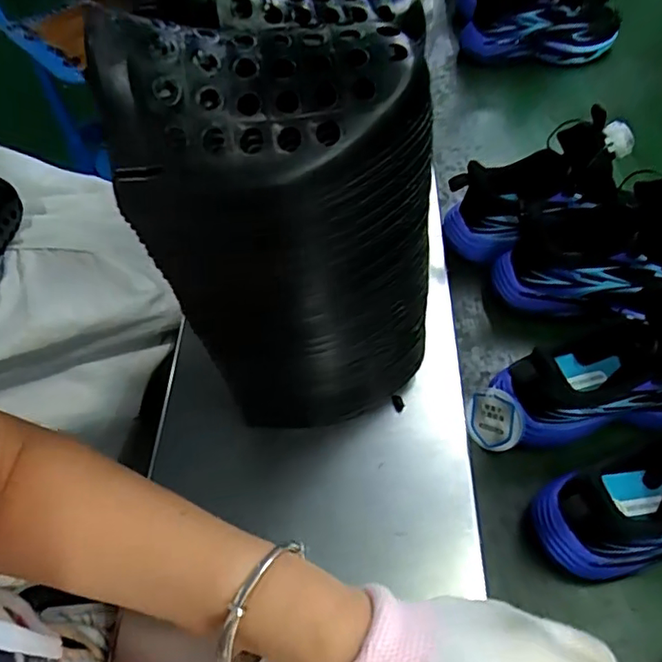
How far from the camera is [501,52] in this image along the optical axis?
2.409 feet

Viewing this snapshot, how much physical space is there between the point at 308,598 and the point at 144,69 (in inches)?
9.13

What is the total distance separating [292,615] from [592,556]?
23.1cm

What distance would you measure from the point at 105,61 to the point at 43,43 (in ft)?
3.255

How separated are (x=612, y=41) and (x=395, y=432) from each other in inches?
25.94

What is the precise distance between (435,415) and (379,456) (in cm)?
6.0

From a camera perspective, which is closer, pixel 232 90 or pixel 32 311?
pixel 232 90

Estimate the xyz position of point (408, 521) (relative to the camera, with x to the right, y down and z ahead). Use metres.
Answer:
(0.055, 0.134, 0.388)

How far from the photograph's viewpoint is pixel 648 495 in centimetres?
39.3

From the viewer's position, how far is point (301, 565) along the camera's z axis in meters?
0.259

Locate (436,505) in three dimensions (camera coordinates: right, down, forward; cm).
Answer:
(7.6, 12.6, 39.8)

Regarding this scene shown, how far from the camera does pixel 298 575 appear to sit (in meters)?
0.252

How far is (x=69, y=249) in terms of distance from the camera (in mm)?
532

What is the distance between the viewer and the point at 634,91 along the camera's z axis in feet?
2.228

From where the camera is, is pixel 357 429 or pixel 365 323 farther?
pixel 357 429

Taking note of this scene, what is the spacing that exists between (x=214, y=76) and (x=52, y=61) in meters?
0.953

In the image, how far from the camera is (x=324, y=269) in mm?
290

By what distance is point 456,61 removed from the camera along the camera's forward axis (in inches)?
29.87

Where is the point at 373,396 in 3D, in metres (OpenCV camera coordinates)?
(0.032, 0.049, 0.418)

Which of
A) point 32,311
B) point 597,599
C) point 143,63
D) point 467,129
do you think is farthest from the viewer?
point 467,129

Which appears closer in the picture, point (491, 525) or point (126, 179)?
point (126, 179)

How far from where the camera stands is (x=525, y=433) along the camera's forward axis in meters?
0.422

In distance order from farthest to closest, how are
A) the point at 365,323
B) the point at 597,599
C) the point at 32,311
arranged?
1. the point at 32,311
2. the point at 597,599
3. the point at 365,323
